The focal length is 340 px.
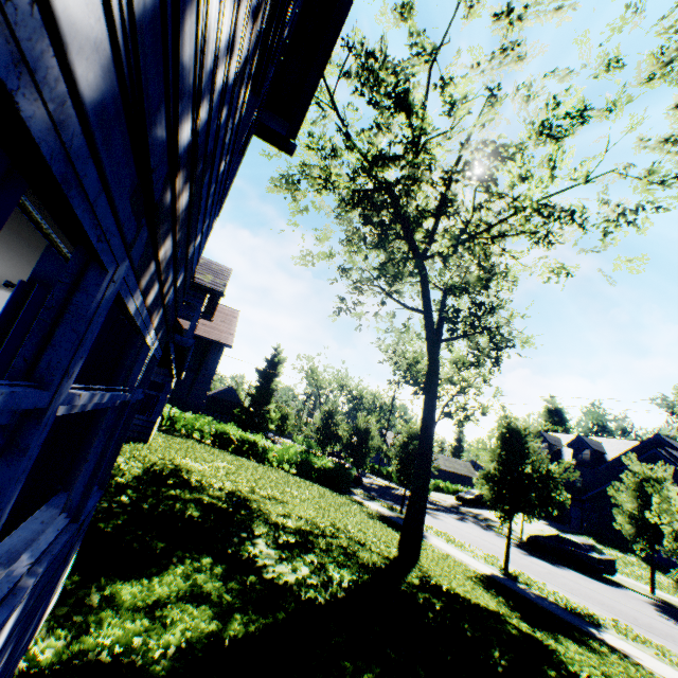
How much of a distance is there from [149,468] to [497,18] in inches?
654

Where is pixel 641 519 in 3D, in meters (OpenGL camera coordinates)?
(17.38, -10.38, -19.48)

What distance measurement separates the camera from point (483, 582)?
12086mm

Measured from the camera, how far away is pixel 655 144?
1019 cm

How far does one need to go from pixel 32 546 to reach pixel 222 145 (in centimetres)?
301

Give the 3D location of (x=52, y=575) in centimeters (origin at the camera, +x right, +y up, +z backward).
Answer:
(-206, -170, -244)

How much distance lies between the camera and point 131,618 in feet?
11.2

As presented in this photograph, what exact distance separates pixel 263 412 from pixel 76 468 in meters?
46.5

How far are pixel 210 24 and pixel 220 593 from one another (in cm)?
554

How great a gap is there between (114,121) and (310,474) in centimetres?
2607

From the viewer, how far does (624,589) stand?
18359mm

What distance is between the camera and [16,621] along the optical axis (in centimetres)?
183

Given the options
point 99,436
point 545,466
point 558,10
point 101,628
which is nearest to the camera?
point 99,436

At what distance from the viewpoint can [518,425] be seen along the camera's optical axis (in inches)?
623

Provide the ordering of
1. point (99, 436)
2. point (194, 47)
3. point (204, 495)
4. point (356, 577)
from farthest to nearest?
1. point (204, 495)
2. point (356, 577)
3. point (99, 436)
4. point (194, 47)

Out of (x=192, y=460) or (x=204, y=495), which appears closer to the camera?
(x=204, y=495)

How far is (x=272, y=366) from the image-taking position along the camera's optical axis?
50688 mm

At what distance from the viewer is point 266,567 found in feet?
18.9

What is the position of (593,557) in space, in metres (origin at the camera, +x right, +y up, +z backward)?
(14.77, -12.68, -19.66)

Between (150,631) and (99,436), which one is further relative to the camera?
(150,631)

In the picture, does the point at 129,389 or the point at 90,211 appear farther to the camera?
the point at 129,389

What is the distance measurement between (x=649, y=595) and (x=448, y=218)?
22459 mm

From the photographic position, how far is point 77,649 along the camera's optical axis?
283 cm
